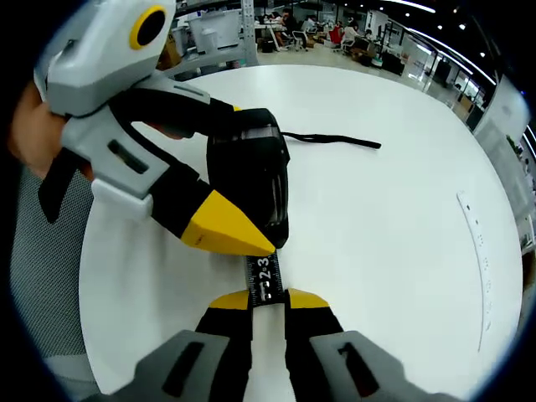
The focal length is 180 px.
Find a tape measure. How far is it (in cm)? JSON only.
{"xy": [265, 284], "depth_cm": 11.1}
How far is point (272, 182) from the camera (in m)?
0.088
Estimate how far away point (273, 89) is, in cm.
27.4
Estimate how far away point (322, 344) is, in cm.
5.1
